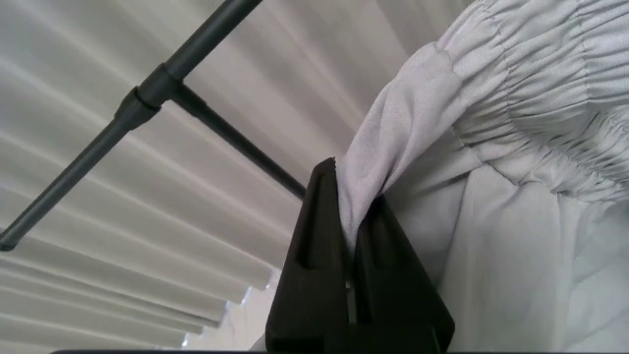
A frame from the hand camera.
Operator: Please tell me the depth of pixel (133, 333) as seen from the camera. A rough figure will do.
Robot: I'd estimate 159 centimeters.
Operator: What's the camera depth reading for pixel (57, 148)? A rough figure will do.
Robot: Its depth is about 95 centimeters.
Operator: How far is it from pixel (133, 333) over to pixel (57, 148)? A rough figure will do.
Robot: Roughly 110 centimeters.
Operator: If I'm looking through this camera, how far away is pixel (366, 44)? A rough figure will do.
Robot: I'd say 100 centimeters.
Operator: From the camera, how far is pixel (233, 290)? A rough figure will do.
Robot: 160 centimeters, roughly.
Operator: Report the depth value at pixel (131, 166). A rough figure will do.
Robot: 107 centimeters, roughly.
